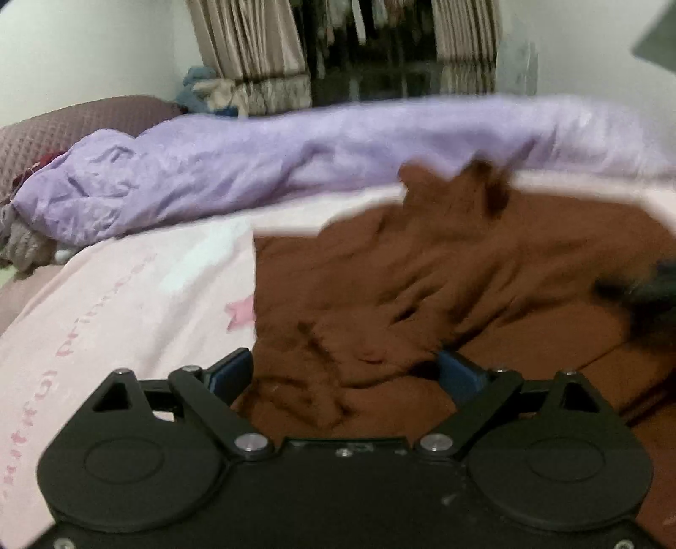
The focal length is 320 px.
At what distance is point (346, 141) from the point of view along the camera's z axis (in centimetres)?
48.5

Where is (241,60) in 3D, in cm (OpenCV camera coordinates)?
(-75.2, -159.3, 182.4)

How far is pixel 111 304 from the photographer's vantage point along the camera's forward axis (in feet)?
0.972

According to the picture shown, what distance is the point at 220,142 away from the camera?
25.62 inches

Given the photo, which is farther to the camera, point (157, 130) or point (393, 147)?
point (157, 130)

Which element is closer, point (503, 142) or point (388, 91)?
point (503, 142)

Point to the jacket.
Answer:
(444, 296)

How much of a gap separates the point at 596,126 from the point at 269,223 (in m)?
0.729

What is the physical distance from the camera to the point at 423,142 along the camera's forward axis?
0.461 metres

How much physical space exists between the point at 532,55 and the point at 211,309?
2510 millimetres

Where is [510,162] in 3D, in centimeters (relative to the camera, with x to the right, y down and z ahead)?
(26.1, -18.3, 42.8)

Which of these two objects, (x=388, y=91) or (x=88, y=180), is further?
(x=388, y=91)

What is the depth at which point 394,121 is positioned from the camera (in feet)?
1.740

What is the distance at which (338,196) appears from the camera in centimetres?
44.5

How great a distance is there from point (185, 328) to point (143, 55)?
2403 mm

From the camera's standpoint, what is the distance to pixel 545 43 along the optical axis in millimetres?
1373

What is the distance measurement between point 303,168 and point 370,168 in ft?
0.341

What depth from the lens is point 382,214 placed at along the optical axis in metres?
0.290
